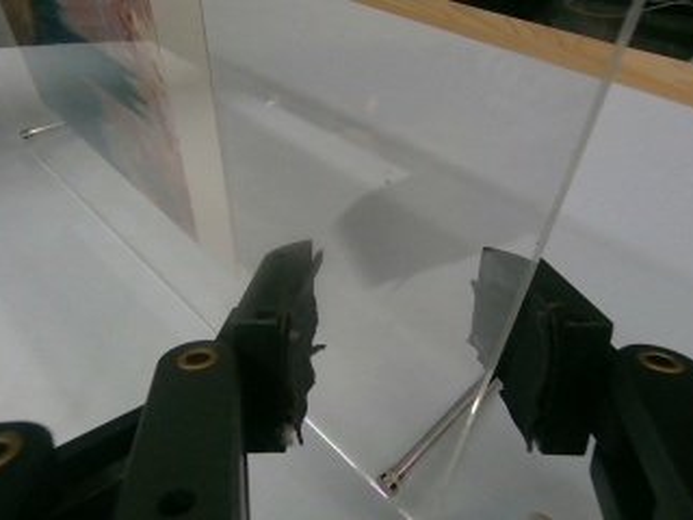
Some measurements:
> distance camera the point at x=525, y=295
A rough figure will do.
8 centimeters.
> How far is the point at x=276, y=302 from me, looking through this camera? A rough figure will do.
8 centimeters.
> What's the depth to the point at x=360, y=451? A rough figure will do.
17 centimeters.
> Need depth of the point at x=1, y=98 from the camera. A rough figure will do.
36 centimeters.
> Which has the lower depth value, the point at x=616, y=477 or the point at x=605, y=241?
The point at x=616, y=477.
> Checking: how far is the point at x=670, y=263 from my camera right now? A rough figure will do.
20 centimeters.
